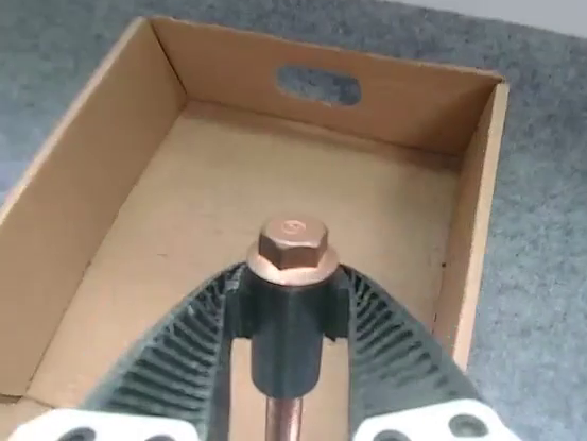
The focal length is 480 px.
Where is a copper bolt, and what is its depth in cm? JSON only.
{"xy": [291, 254], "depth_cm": 10.6}
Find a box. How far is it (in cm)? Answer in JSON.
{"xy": [189, 142], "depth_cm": 29.4}
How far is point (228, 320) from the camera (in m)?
0.106
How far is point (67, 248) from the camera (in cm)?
23.7
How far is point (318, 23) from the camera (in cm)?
34.5
